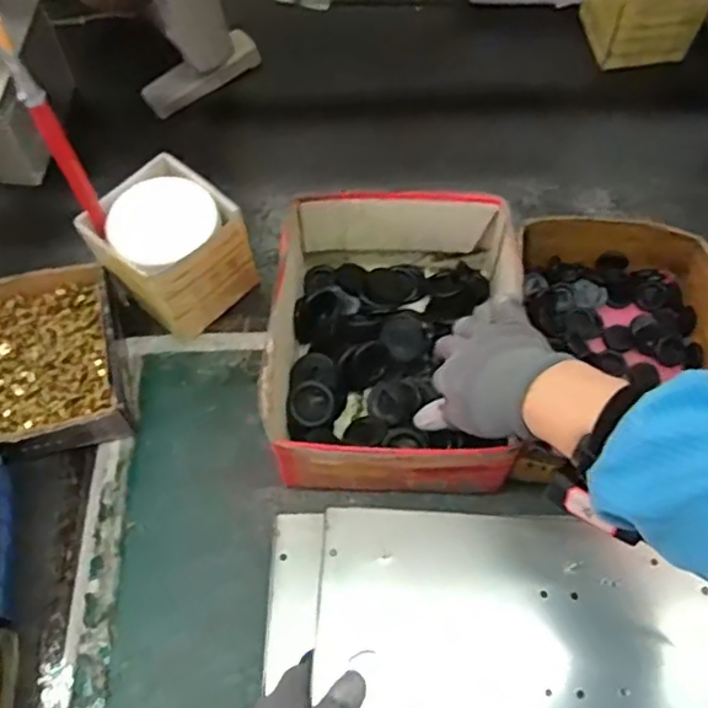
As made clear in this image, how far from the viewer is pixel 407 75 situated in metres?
0.841

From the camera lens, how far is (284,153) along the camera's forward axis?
790 mm

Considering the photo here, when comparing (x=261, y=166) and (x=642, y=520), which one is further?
(x=261, y=166)

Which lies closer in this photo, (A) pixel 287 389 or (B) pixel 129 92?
(A) pixel 287 389

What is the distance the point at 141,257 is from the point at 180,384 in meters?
0.132

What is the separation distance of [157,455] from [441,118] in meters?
0.497

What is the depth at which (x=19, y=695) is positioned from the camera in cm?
52.8

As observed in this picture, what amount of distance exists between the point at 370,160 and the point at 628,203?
0.967 ft

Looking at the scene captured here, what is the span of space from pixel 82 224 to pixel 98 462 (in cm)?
21.6

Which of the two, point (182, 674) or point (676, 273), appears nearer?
point (182, 674)

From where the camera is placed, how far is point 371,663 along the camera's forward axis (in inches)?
20.76

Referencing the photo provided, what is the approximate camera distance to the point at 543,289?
65.5 cm

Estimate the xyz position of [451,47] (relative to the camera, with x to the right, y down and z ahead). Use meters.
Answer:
(0.119, -0.370, 0.859)

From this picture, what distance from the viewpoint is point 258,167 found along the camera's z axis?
78.0 centimetres

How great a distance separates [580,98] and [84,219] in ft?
1.941

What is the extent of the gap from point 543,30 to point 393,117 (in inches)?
9.48

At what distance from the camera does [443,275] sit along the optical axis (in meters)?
0.701

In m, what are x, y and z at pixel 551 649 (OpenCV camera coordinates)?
(0.157, 0.236, 0.525)

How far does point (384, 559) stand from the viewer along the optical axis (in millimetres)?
556

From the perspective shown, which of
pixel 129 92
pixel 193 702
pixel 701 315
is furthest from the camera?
pixel 129 92

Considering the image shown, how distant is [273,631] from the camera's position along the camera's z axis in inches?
21.14

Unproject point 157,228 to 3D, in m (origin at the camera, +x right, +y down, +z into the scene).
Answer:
(-0.175, -0.111, 0.622)

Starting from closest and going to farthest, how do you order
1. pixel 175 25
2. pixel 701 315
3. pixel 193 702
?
pixel 193 702 < pixel 701 315 < pixel 175 25
